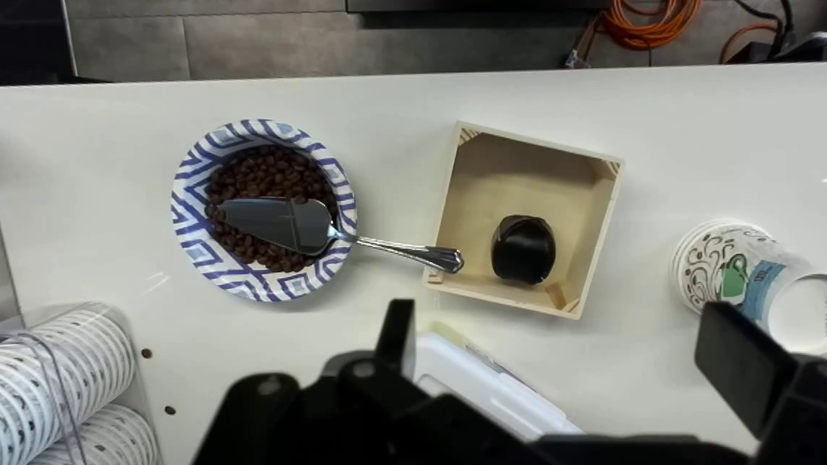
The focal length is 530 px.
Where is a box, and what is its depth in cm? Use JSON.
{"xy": [600, 238], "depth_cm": 41.4}
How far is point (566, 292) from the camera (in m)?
0.456
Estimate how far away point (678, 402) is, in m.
0.518
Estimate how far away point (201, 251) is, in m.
0.450
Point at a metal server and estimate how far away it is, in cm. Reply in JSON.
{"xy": [278, 222], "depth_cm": 44.9}
